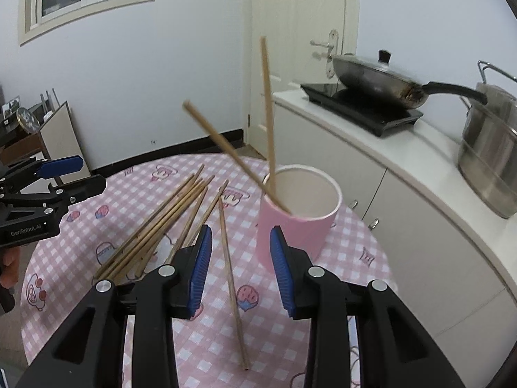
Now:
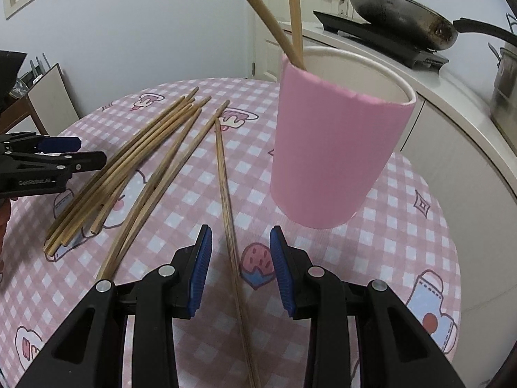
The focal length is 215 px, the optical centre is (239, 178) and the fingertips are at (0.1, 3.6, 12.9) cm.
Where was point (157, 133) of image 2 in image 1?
[177, 207]
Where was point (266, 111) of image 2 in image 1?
[256, 190]
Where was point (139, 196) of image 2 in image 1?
[170, 254]
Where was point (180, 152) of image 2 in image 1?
[194, 223]
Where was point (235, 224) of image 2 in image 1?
[233, 273]
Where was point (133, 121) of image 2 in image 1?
[155, 192]
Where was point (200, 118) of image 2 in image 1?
[207, 195]
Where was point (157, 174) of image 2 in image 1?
[181, 239]
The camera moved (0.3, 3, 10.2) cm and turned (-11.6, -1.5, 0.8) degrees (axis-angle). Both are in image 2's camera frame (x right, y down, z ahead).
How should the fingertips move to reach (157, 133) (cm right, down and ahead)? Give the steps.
Match in image 1: (177, 207)
Lens distortion: too large to triangulate
Estimated depth ≈ 22.0 cm
Right of the camera ≈ -9.0 cm
Down from the camera ≈ -4.9 cm
Offset = (right, down, depth) - fingertips = (-9.0, -4.9, 22.0) - (0.1, 3.6, 12.9) = (-9.1, -8.5, 9.1) cm
Between the fingers? no
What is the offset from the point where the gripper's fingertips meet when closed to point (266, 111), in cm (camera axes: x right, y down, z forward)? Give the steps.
Match in image 1: (256, 190)
Lens distortion: too large to triangulate
Estimated depth ≈ 25.6 cm
Right of the camera ≈ 3.4 cm
Down from the camera ≈ -8.3 cm
Offset = (right, down, depth) - fingertips = (3.4, -8.3, 25.6) - (0.1, 3.6, 12.9) = (3.3, -11.9, 12.7) cm
Between the fingers? no
